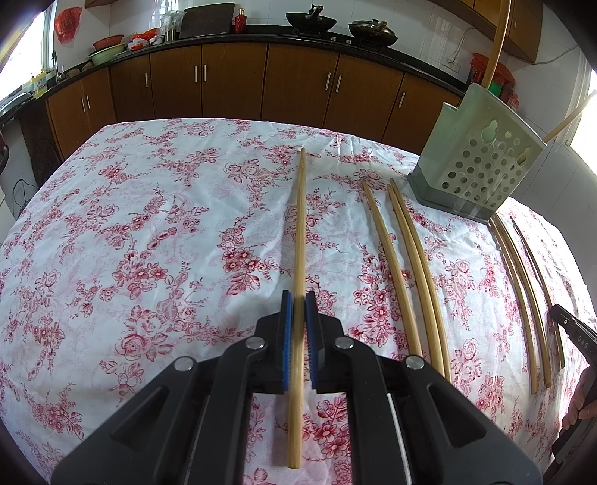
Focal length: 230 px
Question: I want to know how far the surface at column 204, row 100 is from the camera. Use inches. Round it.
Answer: 43

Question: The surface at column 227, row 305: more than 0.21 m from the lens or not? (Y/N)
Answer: N

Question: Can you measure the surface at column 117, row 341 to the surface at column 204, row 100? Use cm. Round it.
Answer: 144

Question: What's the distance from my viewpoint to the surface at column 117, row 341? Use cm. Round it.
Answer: 9

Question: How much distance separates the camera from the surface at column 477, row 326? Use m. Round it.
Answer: 0.13

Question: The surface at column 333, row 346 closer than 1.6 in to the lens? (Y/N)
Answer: N

